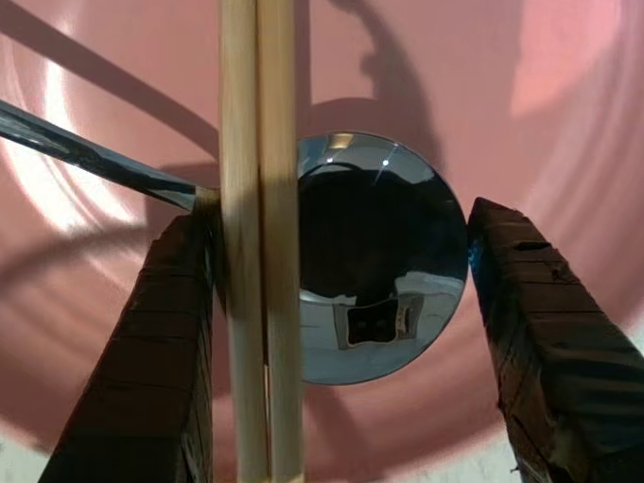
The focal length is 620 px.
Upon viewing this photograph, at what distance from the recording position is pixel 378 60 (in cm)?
14.5

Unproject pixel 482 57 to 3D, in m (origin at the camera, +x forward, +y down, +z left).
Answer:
(0.150, -0.044, -0.038)

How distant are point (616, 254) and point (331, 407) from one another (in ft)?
0.262

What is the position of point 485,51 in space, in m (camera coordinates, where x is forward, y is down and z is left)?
(0.149, -0.045, -0.038)

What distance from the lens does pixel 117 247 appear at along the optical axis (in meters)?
0.143

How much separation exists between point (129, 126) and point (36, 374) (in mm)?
60

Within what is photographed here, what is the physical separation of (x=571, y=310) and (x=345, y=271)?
48mm

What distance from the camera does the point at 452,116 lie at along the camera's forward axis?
0.499 ft

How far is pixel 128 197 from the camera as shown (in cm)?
14.0

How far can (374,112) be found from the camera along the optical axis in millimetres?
148

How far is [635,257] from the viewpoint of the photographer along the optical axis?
151 millimetres

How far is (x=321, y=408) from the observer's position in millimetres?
156

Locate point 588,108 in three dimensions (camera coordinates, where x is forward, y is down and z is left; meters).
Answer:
(0.157, -0.033, -0.066)

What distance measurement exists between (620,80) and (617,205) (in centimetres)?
3.0

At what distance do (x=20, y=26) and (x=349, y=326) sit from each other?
0.095 m

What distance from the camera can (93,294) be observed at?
0.467 feet

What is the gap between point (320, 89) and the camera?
0.145m

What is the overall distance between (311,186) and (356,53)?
35 millimetres
